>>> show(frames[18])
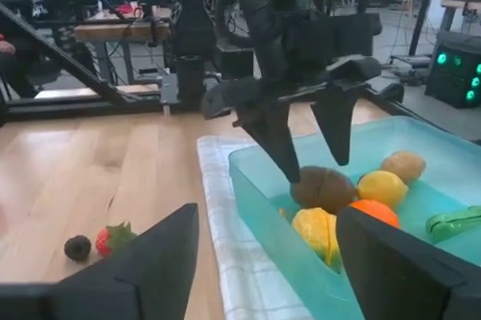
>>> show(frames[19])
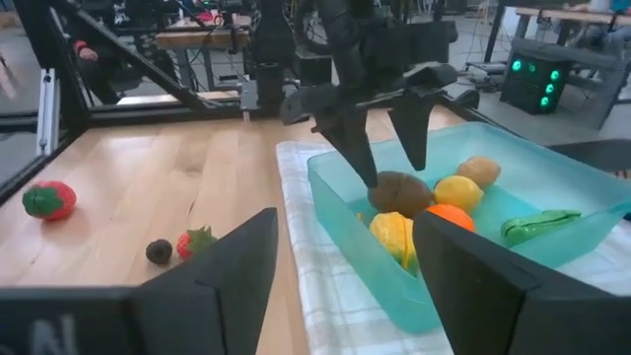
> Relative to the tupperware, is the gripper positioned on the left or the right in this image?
left
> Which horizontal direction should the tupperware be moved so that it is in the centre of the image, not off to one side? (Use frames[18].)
left
